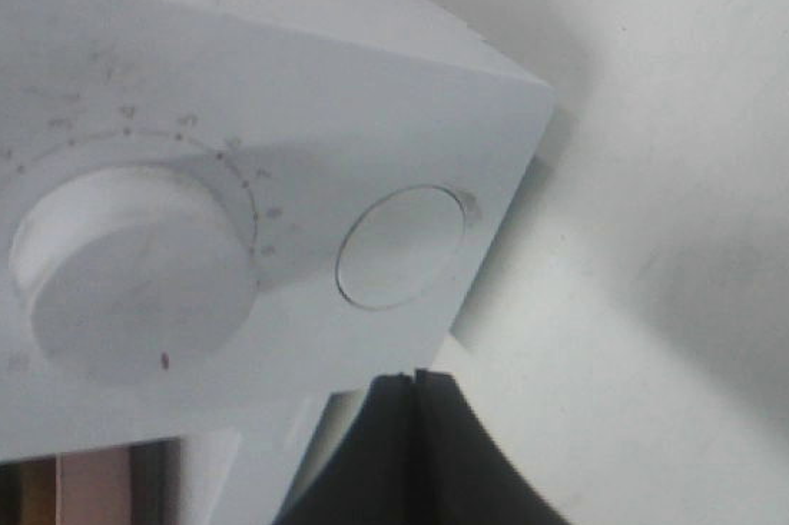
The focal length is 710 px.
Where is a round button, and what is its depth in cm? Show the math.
Location: (400, 246)
Edges: (347, 300), (453, 195)
Apparent size = √((453 - 347)² + (300 - 195)²) = 149 px
Physical size ≈ 3.4 cm
Distance = focal length × physical size / apparent size = 710 × 3.4 / 149 = 16.2 cm
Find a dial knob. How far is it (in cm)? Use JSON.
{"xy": [139, 271], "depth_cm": 11.1}
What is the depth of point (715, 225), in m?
0.151
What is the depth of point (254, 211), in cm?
13.5
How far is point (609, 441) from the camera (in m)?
0.170
